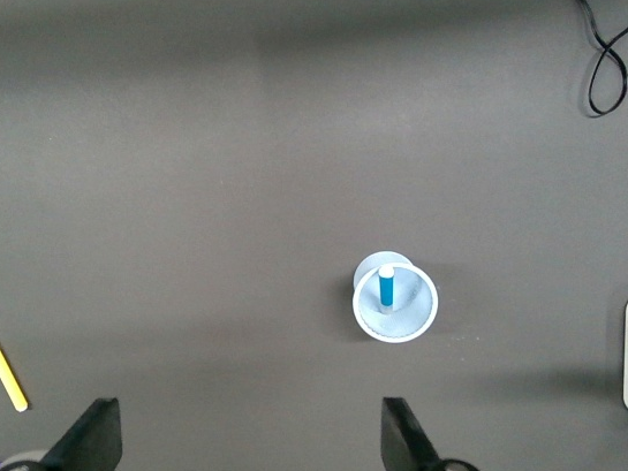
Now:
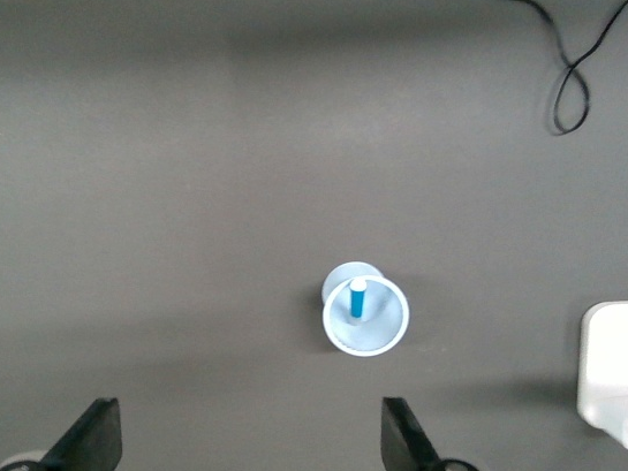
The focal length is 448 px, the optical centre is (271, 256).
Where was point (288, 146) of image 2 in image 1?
[317, 140]
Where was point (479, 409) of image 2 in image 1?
[517, 399]
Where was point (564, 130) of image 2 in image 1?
[600, 112]
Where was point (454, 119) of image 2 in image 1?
[483, 106]
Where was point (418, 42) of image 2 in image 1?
[444, 31]
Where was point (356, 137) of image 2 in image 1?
[384, 128]
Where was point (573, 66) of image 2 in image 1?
[608, 45]
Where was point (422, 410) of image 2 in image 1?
[456, 399]
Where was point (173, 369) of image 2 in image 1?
[210, 357]
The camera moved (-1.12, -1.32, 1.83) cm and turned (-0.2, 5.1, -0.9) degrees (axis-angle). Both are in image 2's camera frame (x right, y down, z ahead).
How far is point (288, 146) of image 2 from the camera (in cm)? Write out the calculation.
In image 1: (317, 140)
Lens distortion: small
Corrected for the turn = (317, 140) rotated by (0.2, -5.1, 0.9) degrees = (279, 139)
Parallax in x = 279 - 288 = -9 px, too small to triangulate
Depth ≈ 53.9 cm
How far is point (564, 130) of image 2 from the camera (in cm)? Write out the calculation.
In image 1: (600, 112)
Lens distortion: small
Corrected for the turn = (600, 112) rotated by (0.2, -5.1, 0.9) degrees = (545, 123)
Parallax in x = 545 - 564 = -19 px
Pixels from centre = 545 - 271 = 274 px
Depth = (focal length × move right - pixels from centre × move ahead) / parallax = (448 × (-1.12) - 274 × 1.83) / (-19) = (-501.76 - 501.42) / (-19) = -1003.18 / (-19) = 52.8 cm
